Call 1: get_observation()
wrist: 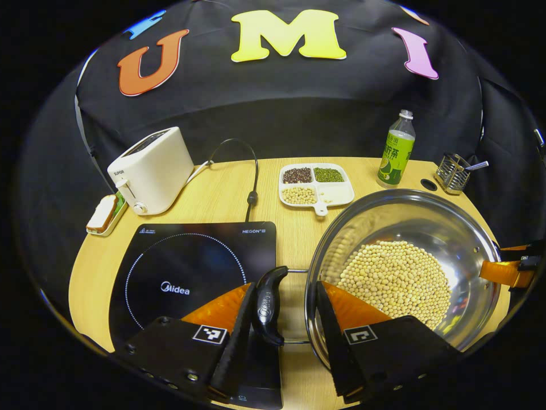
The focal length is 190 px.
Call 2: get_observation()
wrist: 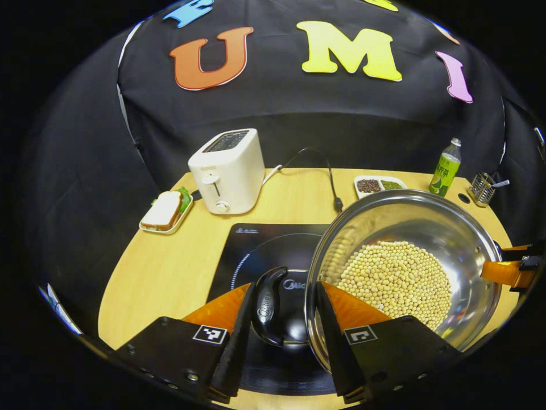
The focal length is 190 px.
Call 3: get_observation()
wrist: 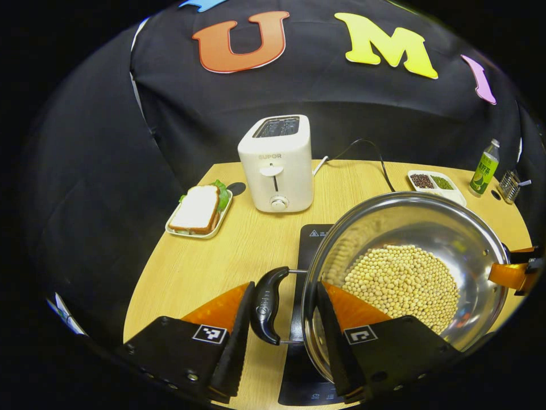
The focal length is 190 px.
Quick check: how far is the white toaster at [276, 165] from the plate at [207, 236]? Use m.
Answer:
0.185 m
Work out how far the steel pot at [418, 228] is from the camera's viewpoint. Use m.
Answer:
0.182 m
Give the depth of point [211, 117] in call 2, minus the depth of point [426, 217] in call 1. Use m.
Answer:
0.344 m
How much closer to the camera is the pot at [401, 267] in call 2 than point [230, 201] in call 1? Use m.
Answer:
0.210 m
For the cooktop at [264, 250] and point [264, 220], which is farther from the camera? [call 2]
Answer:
point [264, 220]
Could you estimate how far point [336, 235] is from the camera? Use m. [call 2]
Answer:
0.157 m
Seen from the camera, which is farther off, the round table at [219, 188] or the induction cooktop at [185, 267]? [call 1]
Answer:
the round table
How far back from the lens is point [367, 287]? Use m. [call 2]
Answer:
0.166 m
